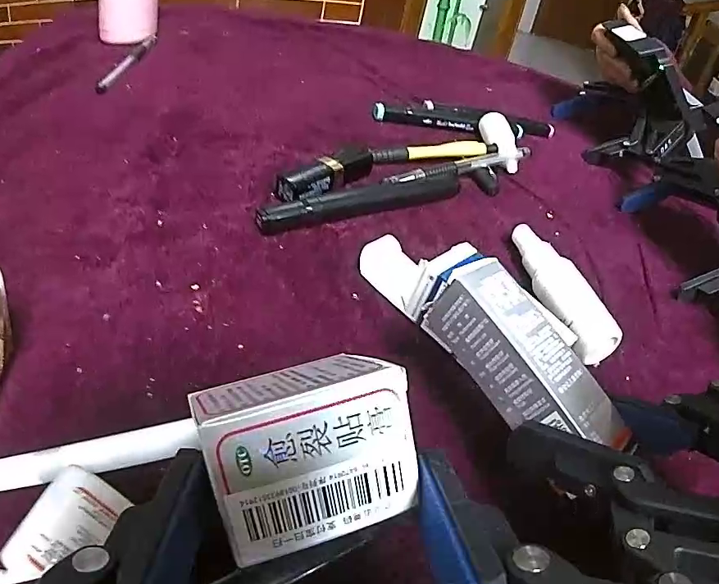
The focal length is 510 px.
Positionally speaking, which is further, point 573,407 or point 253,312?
point 253,312

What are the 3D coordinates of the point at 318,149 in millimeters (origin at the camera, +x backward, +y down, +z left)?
(-363, -106, 29)

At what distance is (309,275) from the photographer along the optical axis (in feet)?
0.88

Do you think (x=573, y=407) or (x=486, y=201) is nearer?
(x=573, y=407)

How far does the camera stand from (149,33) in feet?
1.56

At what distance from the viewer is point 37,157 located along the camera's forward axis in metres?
0.29

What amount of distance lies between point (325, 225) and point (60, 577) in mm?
256

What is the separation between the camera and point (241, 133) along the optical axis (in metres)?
0.36

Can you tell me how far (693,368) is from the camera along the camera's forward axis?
0.29 m

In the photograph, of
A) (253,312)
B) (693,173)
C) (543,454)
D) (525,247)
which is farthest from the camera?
(693,173)

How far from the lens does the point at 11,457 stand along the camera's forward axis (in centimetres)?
15.2

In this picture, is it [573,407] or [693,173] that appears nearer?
[573,407]

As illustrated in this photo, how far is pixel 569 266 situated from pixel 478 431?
0.12m

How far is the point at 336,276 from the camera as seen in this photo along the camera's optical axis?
0.888ft

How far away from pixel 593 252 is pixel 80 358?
1.126 feet

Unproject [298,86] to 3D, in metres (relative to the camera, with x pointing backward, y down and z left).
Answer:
(-0.440, -0.191, 0.054)

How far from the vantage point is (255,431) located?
9.5 centimetres

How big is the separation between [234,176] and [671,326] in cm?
32.1

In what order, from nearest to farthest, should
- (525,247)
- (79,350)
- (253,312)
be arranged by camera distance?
1. (79,350)
2. (253,312)
3. (525,247)

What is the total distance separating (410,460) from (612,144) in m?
0.47

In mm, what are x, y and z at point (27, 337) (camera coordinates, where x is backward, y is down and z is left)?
(-199, 19, 155)

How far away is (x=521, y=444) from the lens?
0.17 metres

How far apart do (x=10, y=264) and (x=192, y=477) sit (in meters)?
0.21
